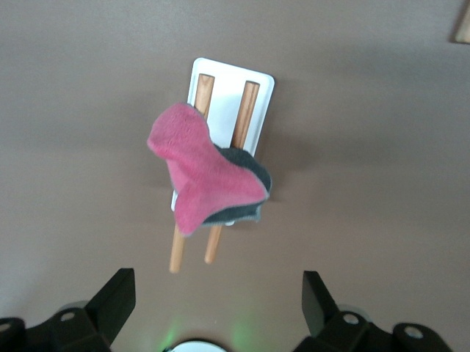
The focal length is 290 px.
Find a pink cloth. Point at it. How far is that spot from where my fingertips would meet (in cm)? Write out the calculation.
Where the fingertips would meet: at (219, 286), depth ≈ 16.4 cm
Pink cloth: at (209, 183), depth ≈ 26.2 cm
Forward = object depth - fingertip depth = 26.2 - 16.4 = 9.8 cm
Right of the fingertips ≈ -1.5 cm
Down from the fingertips ≈ -5.8 cm
Straight-line distance = √(forward² + right² + down²) = √(9.8² + (-1.5)² + (-5.8)²) = 11.5 cm
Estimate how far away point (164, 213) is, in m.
0.478
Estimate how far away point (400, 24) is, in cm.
33.0
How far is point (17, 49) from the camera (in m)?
0.374
